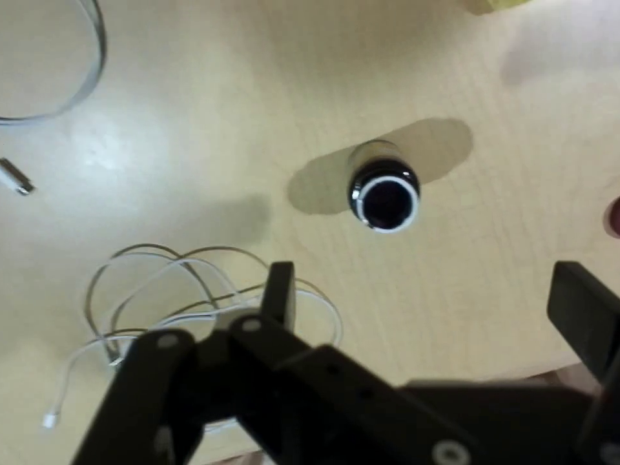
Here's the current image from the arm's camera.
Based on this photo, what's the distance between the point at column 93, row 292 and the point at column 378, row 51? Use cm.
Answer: The distance is about 30.5 cm.
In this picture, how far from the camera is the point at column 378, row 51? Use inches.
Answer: Close to 13.1 in.
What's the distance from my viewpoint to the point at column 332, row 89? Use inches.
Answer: Depth: 13.6 in.
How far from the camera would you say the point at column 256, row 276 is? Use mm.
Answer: Maybe 403 mm.
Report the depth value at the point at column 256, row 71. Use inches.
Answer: Somewhere near 13.6 in.
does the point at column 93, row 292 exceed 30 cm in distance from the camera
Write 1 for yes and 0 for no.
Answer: 1
